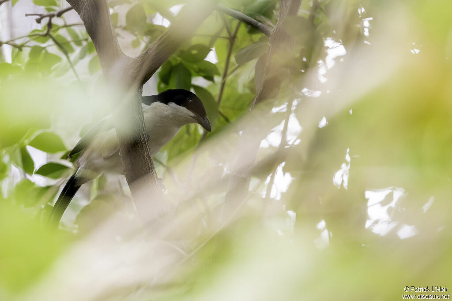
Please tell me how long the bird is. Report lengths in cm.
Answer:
21.0 cm.
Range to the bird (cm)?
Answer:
55.4 cm.
